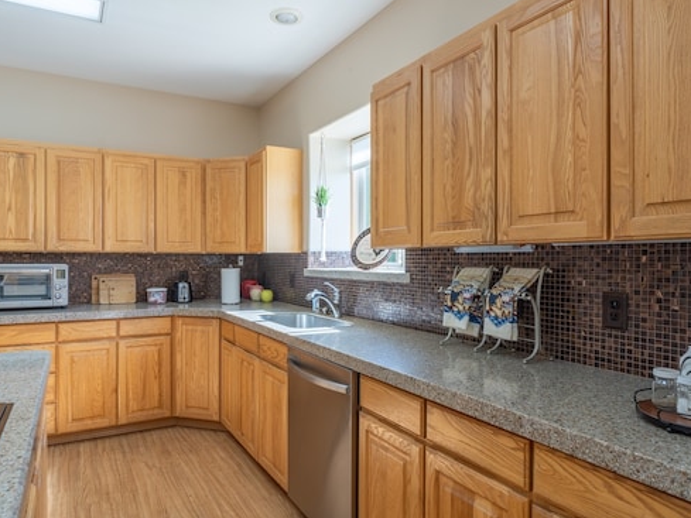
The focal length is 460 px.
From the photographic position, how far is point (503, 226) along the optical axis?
1.57 meters

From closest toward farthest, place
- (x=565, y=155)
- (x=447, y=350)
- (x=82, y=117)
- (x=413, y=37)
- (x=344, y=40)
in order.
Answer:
1. (x=565, y=155)
2. (x=447, y=350)
3. (x=413, y=37)
4. (x=344, y=40)
5. (x=82, y=117)

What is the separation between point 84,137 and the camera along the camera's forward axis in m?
3.77

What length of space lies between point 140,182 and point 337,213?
1.63 metres

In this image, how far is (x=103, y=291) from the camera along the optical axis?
12.1 ft

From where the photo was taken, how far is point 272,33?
119 inches

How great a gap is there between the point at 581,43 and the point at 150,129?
3694mm

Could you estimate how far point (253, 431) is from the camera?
110 inches

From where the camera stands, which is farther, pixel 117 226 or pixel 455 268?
pixel 117 226

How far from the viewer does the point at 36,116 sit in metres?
3.57

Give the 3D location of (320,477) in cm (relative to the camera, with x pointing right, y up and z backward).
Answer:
(-12, -96, -203)

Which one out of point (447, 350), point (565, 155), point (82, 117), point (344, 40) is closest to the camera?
point (565, 155)

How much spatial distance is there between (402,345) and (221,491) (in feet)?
4.62

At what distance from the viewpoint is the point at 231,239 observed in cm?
391

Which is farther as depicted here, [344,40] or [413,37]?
[344,40]

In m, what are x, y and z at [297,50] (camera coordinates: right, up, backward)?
(-0.35, 1.49, -3.27)

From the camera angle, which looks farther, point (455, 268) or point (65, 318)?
point (65, 318)

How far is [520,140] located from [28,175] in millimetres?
3380

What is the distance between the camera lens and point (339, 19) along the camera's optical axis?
2.83m

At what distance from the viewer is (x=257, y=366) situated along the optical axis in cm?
273

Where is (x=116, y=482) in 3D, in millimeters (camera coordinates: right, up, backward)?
(-1332, -1296, -2622)

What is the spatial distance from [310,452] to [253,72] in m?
2.93

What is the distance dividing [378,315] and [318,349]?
31.0 inches
